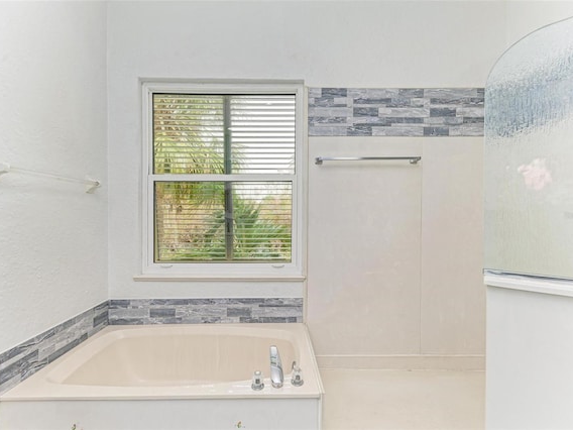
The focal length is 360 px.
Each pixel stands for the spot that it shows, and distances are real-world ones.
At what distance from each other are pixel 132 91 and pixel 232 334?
5.01ft

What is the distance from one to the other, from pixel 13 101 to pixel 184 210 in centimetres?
105

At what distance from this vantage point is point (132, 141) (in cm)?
209

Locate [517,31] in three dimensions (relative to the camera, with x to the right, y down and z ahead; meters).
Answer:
(1.33, -1.06, 2.10)

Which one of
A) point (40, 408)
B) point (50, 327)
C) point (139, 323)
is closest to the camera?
point (40, 408)

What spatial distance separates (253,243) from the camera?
7.31 feet

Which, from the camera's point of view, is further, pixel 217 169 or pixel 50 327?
pixel 217 169

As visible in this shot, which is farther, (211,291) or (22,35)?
(211,291)

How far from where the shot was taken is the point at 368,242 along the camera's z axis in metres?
2.15

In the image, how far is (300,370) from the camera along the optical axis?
138cm

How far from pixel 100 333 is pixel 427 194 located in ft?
6.64

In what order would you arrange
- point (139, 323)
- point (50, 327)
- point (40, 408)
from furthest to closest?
point (139, 323)
point (50, 327)
point (40, 408)

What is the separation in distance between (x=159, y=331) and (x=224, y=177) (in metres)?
0.97

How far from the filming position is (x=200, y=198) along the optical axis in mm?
2188

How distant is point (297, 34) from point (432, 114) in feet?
3.06

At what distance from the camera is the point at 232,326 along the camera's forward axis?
207 centimetres

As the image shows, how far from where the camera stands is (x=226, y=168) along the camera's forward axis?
220 cm

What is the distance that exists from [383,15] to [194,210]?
1.62 meters

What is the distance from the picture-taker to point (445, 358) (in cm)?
216

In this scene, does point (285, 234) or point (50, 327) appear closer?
point (50, 327)

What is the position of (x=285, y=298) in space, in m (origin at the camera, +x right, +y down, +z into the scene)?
(0.00, 0.50, 2.14)

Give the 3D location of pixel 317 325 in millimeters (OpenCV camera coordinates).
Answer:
(183, 658, 2138)

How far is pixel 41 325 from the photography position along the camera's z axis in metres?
1.47
